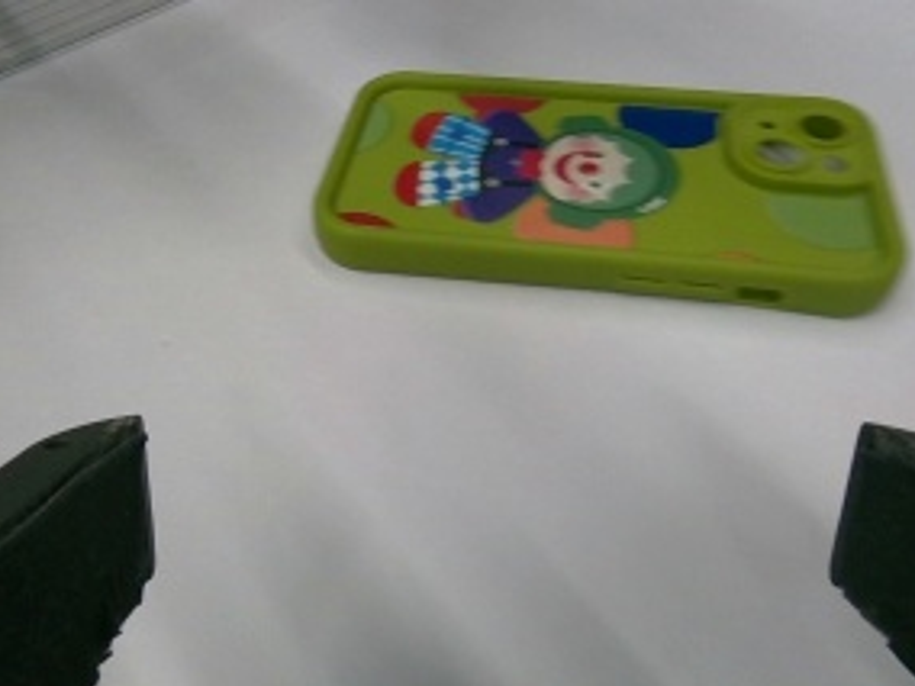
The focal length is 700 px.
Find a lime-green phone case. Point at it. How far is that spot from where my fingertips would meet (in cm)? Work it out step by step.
Where the fingertips would meet: pixel (477, 427), depth ≈ 11.2 cm
Lime-green phone case: pixel (662, 191), depth ≈ 18.7 cm
Forward = object depth - fingertip depth = 18.7 - 11.2 = 7.5 cm
Right of the fingertips ≈ 5.5 cm
Down from the fingertips ≈ -5.9 cm
Total distance = √(forward² + right² + down²) = √(7.5² + 5.5² + (-5.9)²) = 11.0 cm
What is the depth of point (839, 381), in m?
0.162
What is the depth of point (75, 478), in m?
0.073
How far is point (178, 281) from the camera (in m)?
0.197
